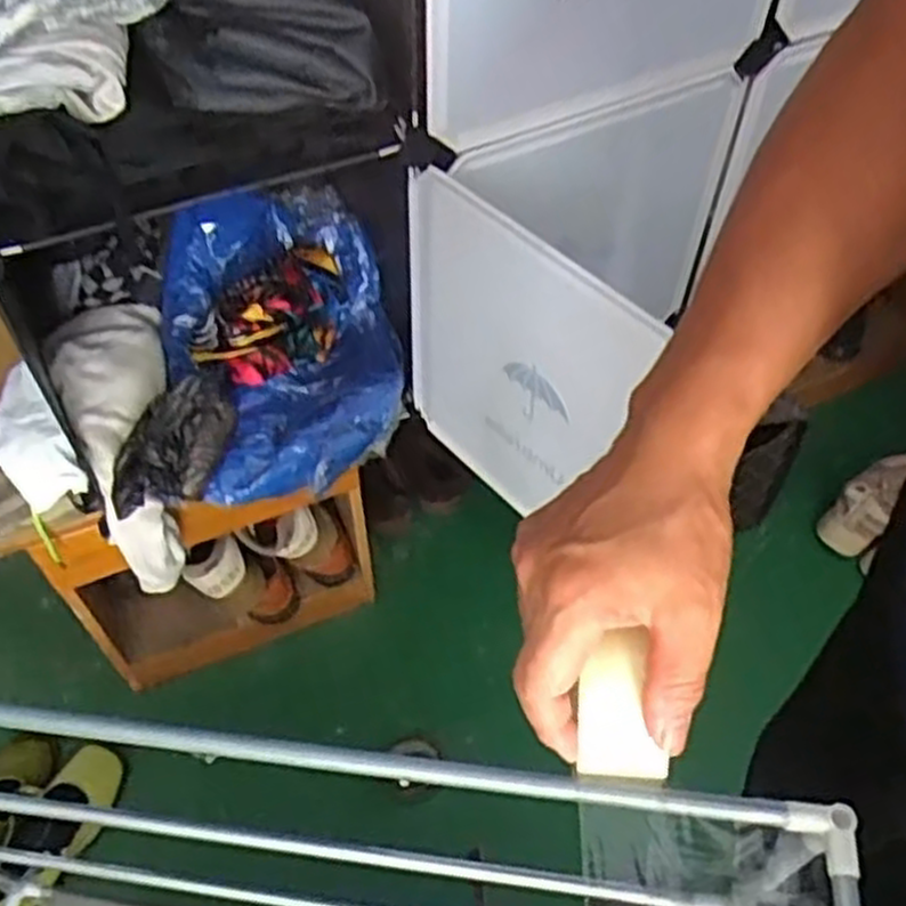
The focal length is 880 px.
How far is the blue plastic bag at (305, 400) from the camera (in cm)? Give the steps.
Edge pixels: (283, 193), (283, 496)
Actual size ~ 33.0 cm
Apparent size = 496 - 193 = 303 px
Depth = focal length * actual size / apparent size = 880 * 33.0 / 303 = 95.8 cm
